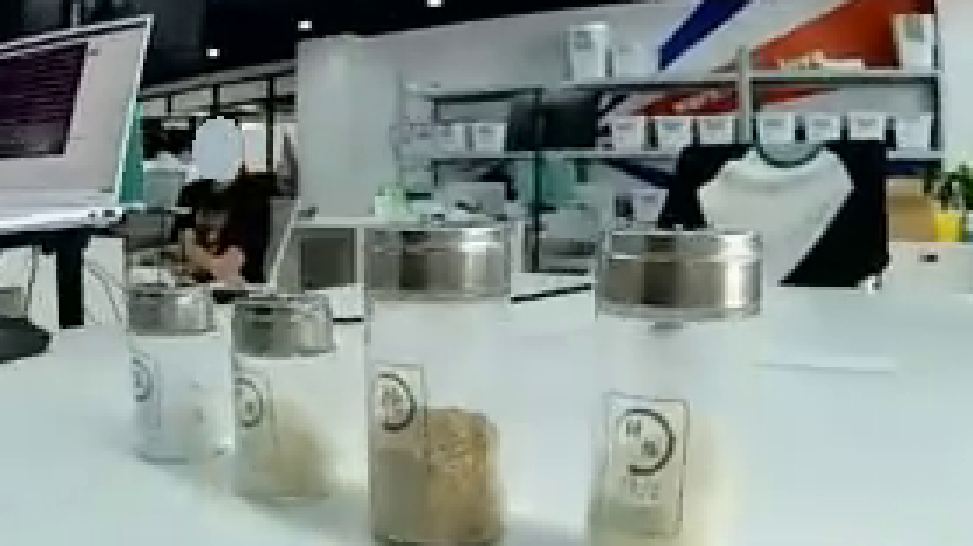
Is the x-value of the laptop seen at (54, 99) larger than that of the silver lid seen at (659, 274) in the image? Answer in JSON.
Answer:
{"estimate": "no"}
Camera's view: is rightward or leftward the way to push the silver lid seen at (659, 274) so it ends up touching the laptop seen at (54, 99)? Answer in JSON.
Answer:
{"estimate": "leftward"}
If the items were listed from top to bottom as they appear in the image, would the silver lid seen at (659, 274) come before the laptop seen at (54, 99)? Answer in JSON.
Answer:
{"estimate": "no"}
